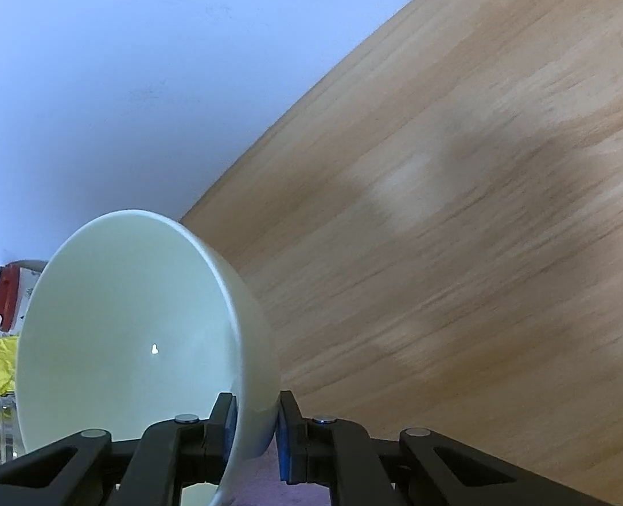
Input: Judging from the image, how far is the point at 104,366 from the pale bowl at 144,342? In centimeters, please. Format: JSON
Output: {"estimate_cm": 2.1}
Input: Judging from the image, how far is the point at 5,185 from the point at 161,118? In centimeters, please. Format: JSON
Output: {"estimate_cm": 18.2}
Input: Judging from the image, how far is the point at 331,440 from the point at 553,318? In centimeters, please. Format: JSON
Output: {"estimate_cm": 14.6}
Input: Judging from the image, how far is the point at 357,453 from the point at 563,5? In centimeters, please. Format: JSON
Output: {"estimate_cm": 27.3}
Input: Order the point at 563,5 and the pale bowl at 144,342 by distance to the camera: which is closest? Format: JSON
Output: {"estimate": "pale bowl at 144,342"}
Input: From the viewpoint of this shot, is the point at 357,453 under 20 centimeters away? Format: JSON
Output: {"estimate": true}
